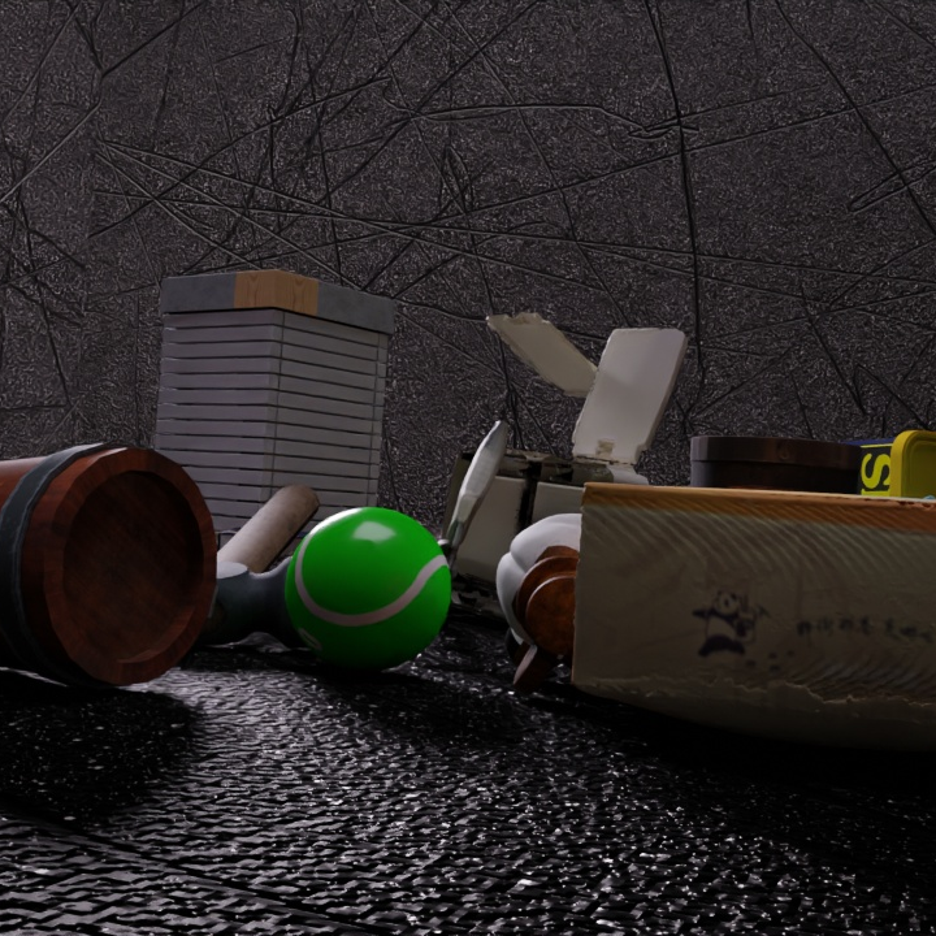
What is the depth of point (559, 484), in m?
0.645
